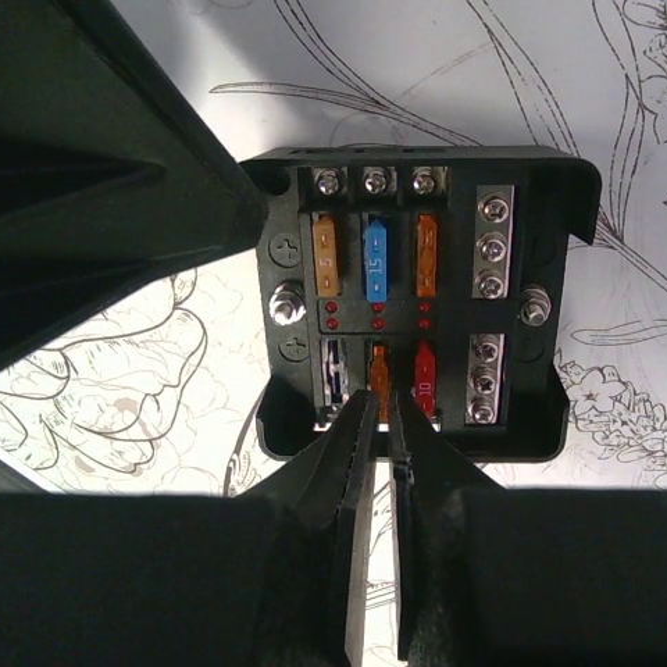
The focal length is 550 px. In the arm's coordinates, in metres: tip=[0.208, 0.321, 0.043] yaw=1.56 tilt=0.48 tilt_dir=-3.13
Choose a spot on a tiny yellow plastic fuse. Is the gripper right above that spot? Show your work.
Tiny yellow plastic fuse: at (378, 364)
Spot straight below the gripper: (375, 349)
Error right in the image ≈ 0.002 m
Error up in the image ≈ 0.008 m (as if seen from straight overhead; perspective puts the point's pixel below the landing spot)
Image right, in the arm's axes = (cos(yaw), sin(yaw)) = (cos(1.56), sin(1.56)) = (0.011, 1.000)
Image up, in the arm's axes = (-sin(yaw), cos(yaw)) = (-1.000, 0.011)
Move = error right * image right + error up * image up = 0.002 * (0.011, 1.000) + 0.008 * (-1.000, 0.011) = (-0.008, 0.002) m
Target = tip + move = (0.208, 0.321) + (-0.008, 0.002) = (0.200, 0.323) m
Length of the move = sqrt((-0.008)^2 + 0.002^2) = 0.008 m
Lined up (within 0.02 m)? 0.008 < 0.02, so yes
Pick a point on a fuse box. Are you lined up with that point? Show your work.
Fuse box: at (412, 263)
Spot straight below the gripper: (375, 349)
Error right in the image ≈ 0.012 m
Error up in the image ≈ 0.037 m
Image right, in the arm's axes = (cos(yaw), sin(yaw)) = (cos(1.56), sin(1.56)) = (0.011, 1.000)
Image up, in the arm's axes = (-sin(yaw), cos(yaw)) = (-1.000, 0.011)
Move = error right * image right + error up * image up = 0.012 * (0.011, 1.000) + 0.037 * (-1.000, 0.011) = (-0.037, 0.012) m
Target = tip + move = (0.208, 0.321) + (-0.037, 0.012) = (0.171, 0.333) m
Length of the move = sqrt((-0.037)^2 + 0.012^2) = 0.039 m
Lined up (within 0.02 m)? 0.039 >= 0.02, so no
